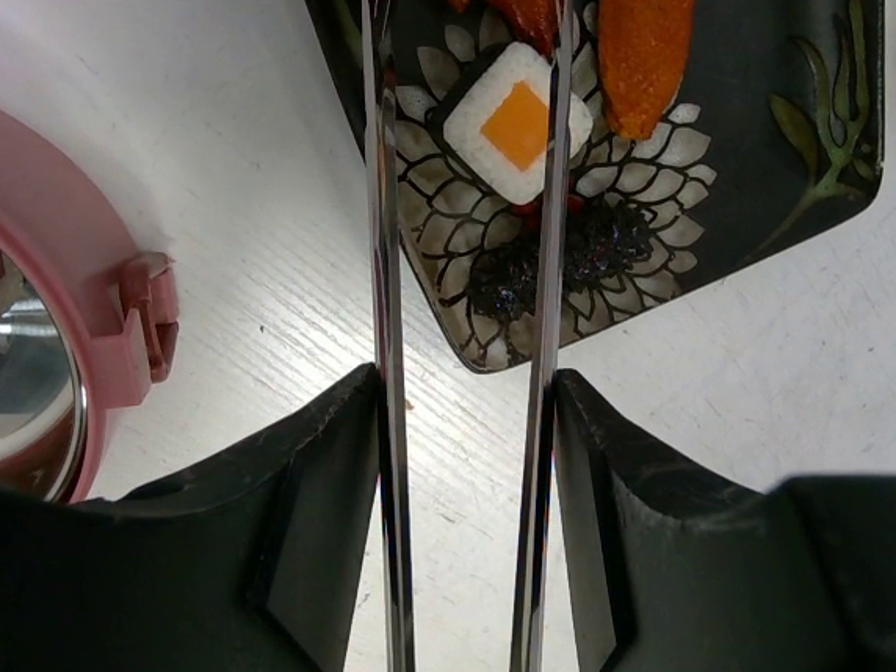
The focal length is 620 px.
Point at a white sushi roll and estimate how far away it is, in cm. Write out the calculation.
Pixel: (495, 126)
Edges: (474, 173), (549, 92)
Span in the image = √((549 - 474)² + (173 - 92)²) = 110 px
Actual span ≈ 3.4 cm
Distance = focal length × actual span / span in the image = 620 × 3.4 / 110 = 19.2 cm
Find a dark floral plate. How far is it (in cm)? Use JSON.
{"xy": [763, 152], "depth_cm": 24.6}
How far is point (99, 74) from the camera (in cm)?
18.6
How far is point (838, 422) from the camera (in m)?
0.341
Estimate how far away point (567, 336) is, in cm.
23.8
